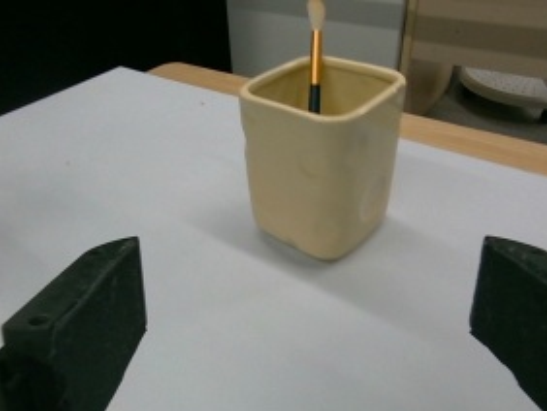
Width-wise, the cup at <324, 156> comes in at 93mm.
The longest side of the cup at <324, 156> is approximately 133mm.
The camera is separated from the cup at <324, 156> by 229mm.
